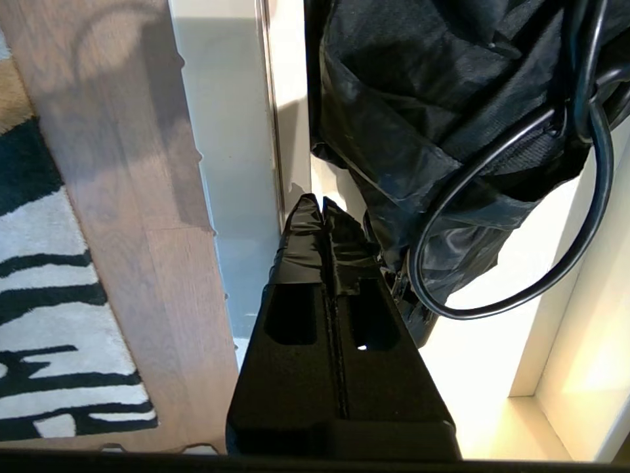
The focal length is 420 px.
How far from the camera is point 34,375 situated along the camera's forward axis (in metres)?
0.74

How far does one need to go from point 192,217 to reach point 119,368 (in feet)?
1.25

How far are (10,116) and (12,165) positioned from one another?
0.07m

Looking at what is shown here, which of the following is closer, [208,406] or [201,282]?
[201,282]

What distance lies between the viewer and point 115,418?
0.85m

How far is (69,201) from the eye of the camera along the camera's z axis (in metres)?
0.55

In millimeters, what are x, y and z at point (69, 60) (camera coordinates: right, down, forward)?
(-279, -200, 453)

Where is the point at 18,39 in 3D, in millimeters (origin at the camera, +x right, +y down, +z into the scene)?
(-331, -219, 438)

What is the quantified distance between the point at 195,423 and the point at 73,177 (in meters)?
0.60

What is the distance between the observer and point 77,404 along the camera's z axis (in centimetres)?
81.2

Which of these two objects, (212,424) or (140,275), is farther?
(212,424)

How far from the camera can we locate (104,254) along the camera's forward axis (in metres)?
0.61

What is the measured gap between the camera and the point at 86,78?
0.47 m

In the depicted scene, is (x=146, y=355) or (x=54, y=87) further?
(x=146, y=355)

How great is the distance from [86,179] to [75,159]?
0.096 feet

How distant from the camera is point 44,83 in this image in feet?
1.52

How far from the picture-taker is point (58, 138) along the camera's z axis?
50.3cm
